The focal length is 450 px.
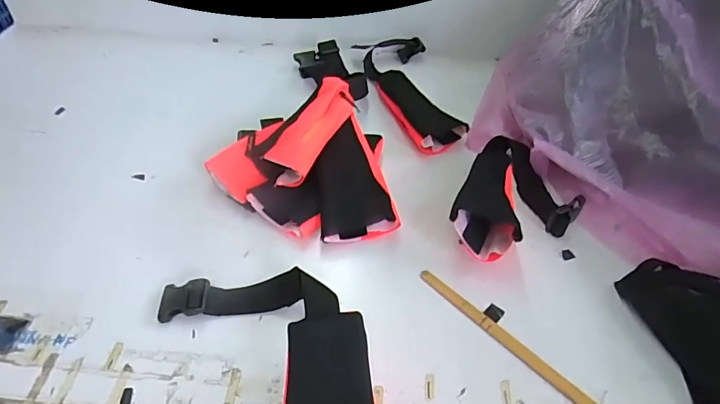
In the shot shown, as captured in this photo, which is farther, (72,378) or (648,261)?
(648,261)

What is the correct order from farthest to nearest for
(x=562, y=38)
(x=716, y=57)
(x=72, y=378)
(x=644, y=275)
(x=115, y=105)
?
(x=115, y=105) → (x=562, y=38) → (x=716, y=57) → (x=644, y=275) → (x=72, y=378)

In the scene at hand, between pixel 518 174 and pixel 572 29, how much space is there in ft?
0.770

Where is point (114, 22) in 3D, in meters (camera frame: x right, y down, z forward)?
(-0.554, -0.404, 1.010)

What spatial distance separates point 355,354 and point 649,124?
502 millimetres

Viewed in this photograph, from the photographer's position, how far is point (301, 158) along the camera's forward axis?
0.604m

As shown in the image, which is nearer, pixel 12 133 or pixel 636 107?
pixel 636 107

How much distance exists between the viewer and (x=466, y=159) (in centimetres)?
74.1

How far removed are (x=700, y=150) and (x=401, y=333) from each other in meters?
0.438

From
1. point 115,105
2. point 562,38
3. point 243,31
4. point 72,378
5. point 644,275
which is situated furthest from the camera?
point 243,31

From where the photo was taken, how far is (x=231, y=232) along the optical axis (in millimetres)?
611

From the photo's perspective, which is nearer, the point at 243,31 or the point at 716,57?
the point at 716,57

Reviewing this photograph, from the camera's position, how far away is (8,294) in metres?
0.533

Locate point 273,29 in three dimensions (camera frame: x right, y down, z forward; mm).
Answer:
(-196, -389, 1010)

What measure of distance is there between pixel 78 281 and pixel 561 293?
1.951ft

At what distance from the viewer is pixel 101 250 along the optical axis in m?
0.579

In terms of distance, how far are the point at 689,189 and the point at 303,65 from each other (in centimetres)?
67.2

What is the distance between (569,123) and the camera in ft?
2.093

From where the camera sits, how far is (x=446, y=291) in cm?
56.7

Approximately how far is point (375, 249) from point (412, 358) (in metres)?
0.153

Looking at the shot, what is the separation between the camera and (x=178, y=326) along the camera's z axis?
515 millimetres

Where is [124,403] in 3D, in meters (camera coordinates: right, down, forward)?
(-0.239, 0.205, 0.456)

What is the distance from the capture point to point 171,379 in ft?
1.554
